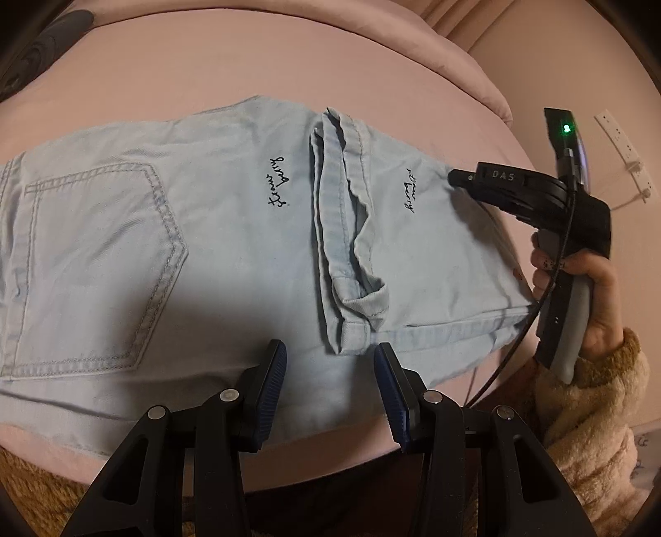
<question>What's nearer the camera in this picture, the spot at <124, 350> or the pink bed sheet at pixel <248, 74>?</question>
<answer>the spot at <124, 350></answer>
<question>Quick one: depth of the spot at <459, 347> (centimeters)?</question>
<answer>approx. 16.4 centimeters</answer>
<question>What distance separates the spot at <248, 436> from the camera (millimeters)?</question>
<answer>approx. 63 millimeters</answer>
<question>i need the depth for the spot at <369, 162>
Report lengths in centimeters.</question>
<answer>approx. 16.5 centimeters</answer>
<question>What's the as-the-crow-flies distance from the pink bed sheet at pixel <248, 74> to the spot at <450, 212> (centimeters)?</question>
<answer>approx. 23.9 centimeters</answer>
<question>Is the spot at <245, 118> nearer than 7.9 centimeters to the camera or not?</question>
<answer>no</answer>
